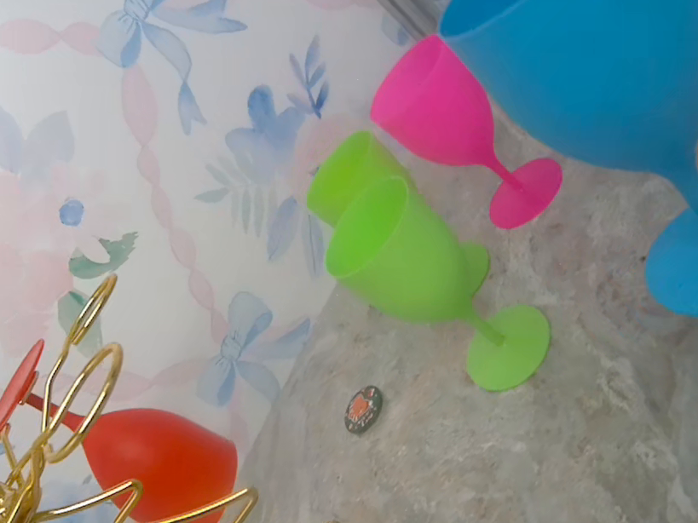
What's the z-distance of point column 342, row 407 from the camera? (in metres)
Along the camera's viewing axis, point column 342, row 407 is 0.616 metres out.
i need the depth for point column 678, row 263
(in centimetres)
The camera is separated from point column 678, row 263 by 31.2 centimetres.
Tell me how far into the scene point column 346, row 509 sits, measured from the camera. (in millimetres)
The estimated depth of point column 346, row 509 from the camera is 528 millimetres.
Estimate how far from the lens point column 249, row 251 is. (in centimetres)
The range from the camera to point column 249, row 251 is 74.0 centimetres.
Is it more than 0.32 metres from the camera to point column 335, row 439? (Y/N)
Y
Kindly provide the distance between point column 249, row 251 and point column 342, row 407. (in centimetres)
The estimated distance from point column 342, row 407 to point column 249, row 251 is 23.6 centimetres.
